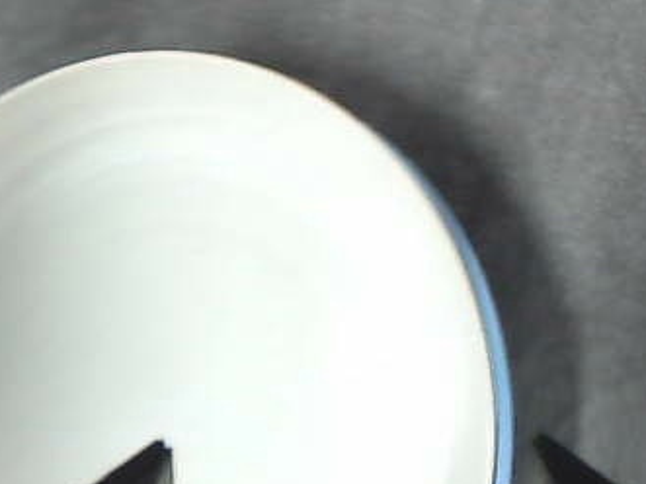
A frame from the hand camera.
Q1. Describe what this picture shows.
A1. A close view from above of a round dish, white inside and blue outside, on a grey surface, with dark gripper tips at the bottom edge.

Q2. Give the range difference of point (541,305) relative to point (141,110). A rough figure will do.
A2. About -4 centimeters.

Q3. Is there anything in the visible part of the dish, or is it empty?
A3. The visible part of the dish looks empty.

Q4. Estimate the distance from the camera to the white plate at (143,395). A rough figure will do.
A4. About 26 centimeters.

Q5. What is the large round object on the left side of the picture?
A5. A white dish with a blue outside

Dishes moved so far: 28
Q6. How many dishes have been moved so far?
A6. 28 dishes

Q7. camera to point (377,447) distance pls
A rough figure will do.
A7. About 23 centimeters.

